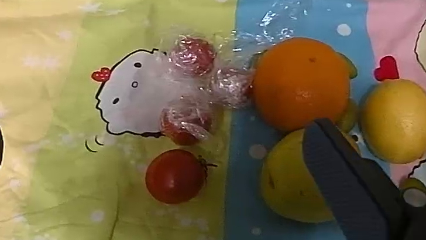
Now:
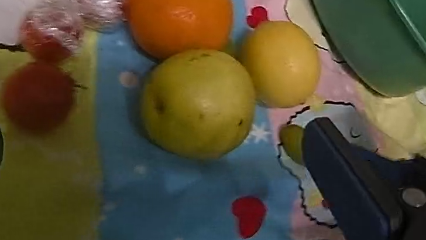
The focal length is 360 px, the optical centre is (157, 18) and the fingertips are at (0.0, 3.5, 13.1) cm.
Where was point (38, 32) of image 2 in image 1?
[173, 125]
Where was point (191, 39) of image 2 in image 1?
[308, 115]
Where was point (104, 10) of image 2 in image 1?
[231, 97]
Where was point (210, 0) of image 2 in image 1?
[324, 76]
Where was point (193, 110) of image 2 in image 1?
[300, 182]
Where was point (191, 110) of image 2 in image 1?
[298, 182]
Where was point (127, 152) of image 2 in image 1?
[247, 217]
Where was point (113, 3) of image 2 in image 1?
[238, 90]
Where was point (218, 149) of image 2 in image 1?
[323, 213]
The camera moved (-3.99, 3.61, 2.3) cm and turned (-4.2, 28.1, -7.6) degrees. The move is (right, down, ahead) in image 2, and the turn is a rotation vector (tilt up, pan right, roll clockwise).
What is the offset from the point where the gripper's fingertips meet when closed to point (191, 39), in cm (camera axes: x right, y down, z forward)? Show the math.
Same point in image 1: (308, 115)
Lens distortion: too large to triangulate
Depth by eye ≈ 19.7 cm
Right of the camera = (x − centre x) × depth ÷ focal length = (191 − 157) × 19.7 ÷ 360 = 1.9 cm
Down from the camera = (y − centre y) × depth ÷ focal length = (39 − 18) × 19.7 ÷ 360 = 1.1 cm
Offset = (right, down, depth) − fingertips = (1.9, 1.1, 19.7) − (0.0, 3.5, 13.1) = (1.9, -2.4, 6.6) cm
Between the fingers? no
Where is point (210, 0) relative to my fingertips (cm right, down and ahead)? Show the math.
Same point in image 1: (324, 76)
Lens distortion: too large to triangulate
Depth by eye ≈ 20.3 cm
Right of the camera = (x − centre x) × depth ÷ focal length = (210 − 157) × 20.3 ÷ 360 = 3.0 cm
Down from the camera = (y − centre y) × depth ÷ focal length = (0 − 18) × 20.3 ÷ 360 = -1.0 cm
Offset = (right, down, depth) − fingertips = (3.0, -1.0, 20.3) − (0.0, 3.5, 13.1) = (3.0, -4.5, 7.2) cm
Between the fingers? no
